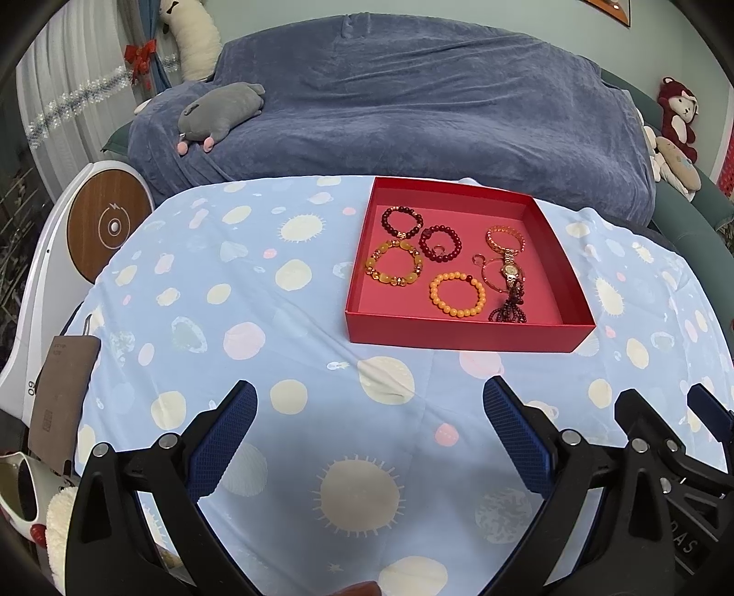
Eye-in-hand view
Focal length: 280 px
So how far away from us is point 147,273 in this picture (centimetres)?
Answer: 34.4 cm
How much farther from the viewer is the gold watch located at 510,271 than point 338,436 (centimetres)?
Answer: 10.3 cm
depth of point 483,466
Report lengths in centimetres.
Answer: 18.5 cm
How far back from the lens is the red tray located at 464,338 (centimetres)?
Answer: 23.8 cm
I'd like the distance from the camera to point 436,392. Report lengths in centimetres.
Answer: 23.1 cm
which is deeper point 159,184 or point 499,228
Answer: point 159,184
For this image, determine the depth of point 252,346. Report lengths in centimetres.
Answer: 26.5 cm
How far off is the gold watch located at 510,271 from the red tray located at 464,338 (centimetres)?
Answer: 13.5 cm
